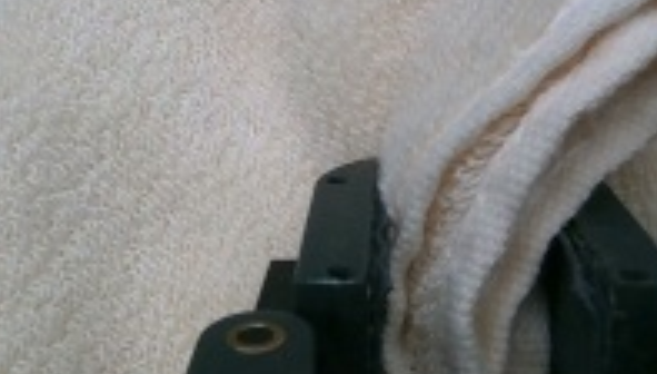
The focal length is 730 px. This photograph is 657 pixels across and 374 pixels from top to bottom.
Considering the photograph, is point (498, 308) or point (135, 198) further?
point (135, 198)

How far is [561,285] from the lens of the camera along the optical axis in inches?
3.17

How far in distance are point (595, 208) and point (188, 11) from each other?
6.4 cm

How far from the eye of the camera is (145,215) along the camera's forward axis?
101mm

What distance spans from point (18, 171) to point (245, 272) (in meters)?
0.03

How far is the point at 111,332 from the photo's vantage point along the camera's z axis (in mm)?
98

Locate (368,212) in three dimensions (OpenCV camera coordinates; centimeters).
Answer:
(0.5, 0.3, 8.2)

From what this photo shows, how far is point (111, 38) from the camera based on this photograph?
0.360ft

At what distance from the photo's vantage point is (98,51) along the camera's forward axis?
0.11 metres

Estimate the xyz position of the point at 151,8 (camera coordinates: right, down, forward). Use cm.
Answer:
(-2.6, -2.7, 11.0)

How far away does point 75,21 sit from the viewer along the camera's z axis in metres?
0.11

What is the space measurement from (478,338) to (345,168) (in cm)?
2.7

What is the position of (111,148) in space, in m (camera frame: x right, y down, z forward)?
(-0.030, -0.005, 0.103)

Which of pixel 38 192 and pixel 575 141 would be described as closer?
pixel 575 141

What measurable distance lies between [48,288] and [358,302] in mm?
48

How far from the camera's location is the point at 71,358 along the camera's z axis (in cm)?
9.6

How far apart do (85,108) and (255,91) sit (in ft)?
0.08

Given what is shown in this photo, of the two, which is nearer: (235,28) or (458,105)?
(458,105)

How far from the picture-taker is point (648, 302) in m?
0.07

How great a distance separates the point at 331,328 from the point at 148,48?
56mm

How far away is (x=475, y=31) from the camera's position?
0.08 meters
